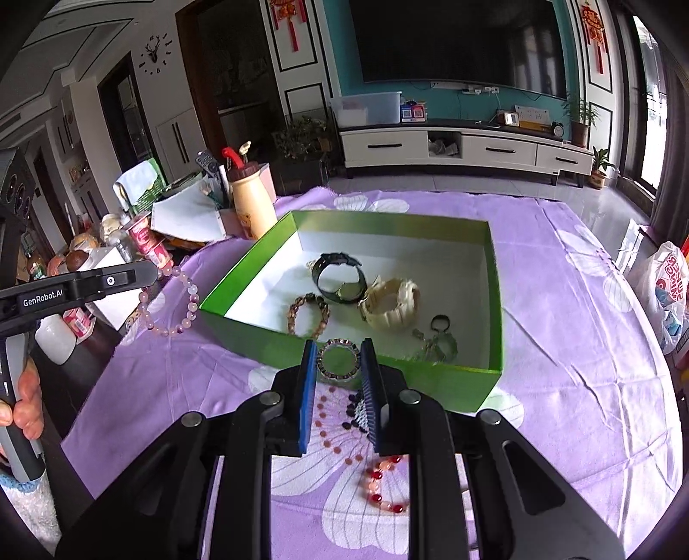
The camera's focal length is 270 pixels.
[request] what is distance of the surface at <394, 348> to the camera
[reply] About 25.7 centimeters.
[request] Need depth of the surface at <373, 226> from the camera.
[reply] About 34.5 centimeters.
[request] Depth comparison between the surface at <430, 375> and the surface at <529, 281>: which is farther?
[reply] The surface at <529, 281>.
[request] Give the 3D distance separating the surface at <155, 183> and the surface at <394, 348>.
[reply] About 70.7 centimeters.
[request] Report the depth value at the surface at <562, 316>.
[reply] About 23.5 centimeters.
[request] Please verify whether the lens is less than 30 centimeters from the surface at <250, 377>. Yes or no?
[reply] Yes.
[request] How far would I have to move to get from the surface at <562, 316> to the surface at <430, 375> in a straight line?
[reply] About 21.7 centimeters.
